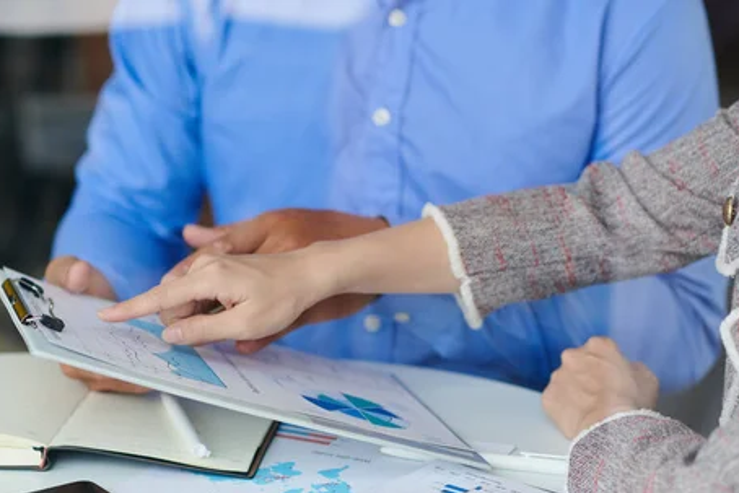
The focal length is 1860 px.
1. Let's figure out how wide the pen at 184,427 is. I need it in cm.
It measures about 1.1 cm.
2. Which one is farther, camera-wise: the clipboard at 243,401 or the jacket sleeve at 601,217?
The jacket sleeve.
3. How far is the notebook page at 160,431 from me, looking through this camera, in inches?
51.1 in or so.
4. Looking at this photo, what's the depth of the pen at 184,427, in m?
1.289 m.
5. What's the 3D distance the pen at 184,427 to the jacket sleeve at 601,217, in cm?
I'd say 35.6 cm.
